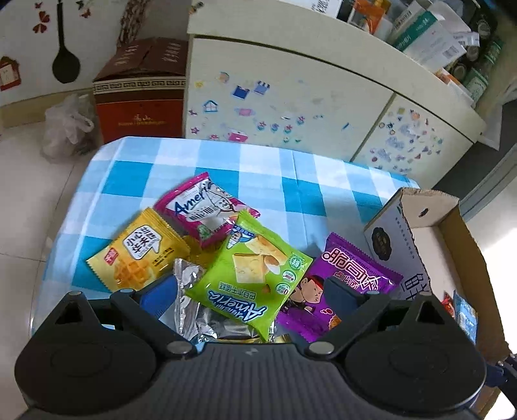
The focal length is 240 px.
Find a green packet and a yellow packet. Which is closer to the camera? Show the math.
Green packet: pixel (255, 270), depth ≈ 16.9 cm
Yellow packet: pixel (148, 247), depth ≈ 20.1 cm
Depths: 16.9 < 20.1
Answer: green packet
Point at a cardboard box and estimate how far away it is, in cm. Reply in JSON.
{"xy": [139, 89], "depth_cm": 38.1}
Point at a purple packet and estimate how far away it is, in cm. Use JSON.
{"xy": [306, 312], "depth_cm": 18.6}
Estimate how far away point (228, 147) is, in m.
0.309
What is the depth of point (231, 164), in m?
0.294
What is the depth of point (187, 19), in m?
0.470
